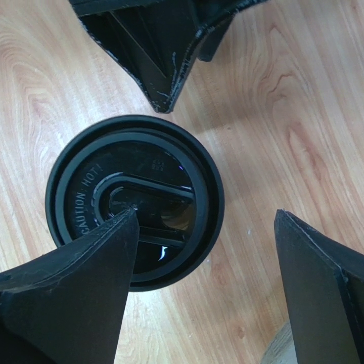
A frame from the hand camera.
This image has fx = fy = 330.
What distance is there between the takeout coffee near (x=133, y=174) and point (x=168, y=272) (cm)? A rough figure will do.
5
What distance is there between point (x=332, y=269) and point (x=207, y=302) (cm)? A rough figure will do.
20
What distance is there between point (x=57, y=322) and point (x=117, y=21) (cm)? A rough figure will do.
14
What distance is there between point (x=310, y=31) and point (x=40, y=265) (cm)? A rough figure will do.
26
As seen in the photo, which lies farther from the camera: point (x=332, y=269) or the takeout coffee near (x=133, y=174)?
takeout coffee near (x=133, y=174)
distance from camera to point (x=207, y=302) (cm)? A rough figure will do.
26
Which lies at a shorter distance from the camera: point (x=57, y=322) or point (x=168, y=272)?
point (x=57, y=322)
